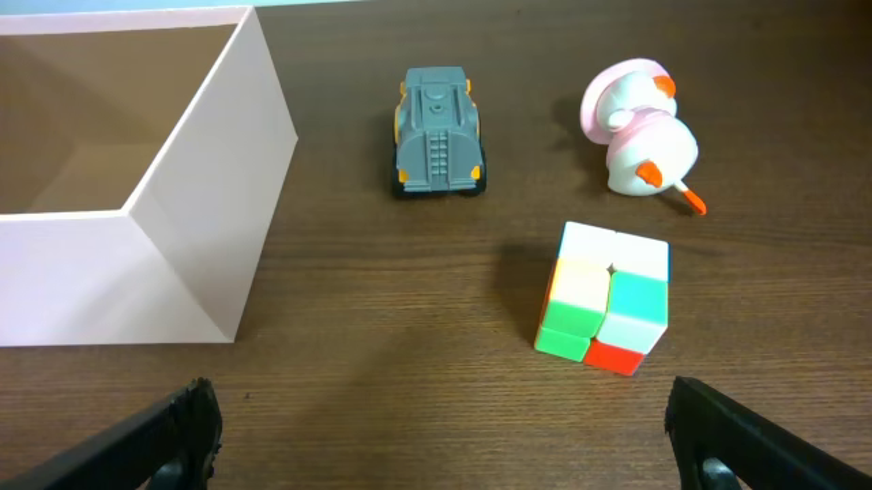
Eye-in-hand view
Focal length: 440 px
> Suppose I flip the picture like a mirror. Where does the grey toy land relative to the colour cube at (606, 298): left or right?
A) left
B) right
B
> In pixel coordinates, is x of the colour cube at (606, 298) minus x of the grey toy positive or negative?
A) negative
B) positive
B
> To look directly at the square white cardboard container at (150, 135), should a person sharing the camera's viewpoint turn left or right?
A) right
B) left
B
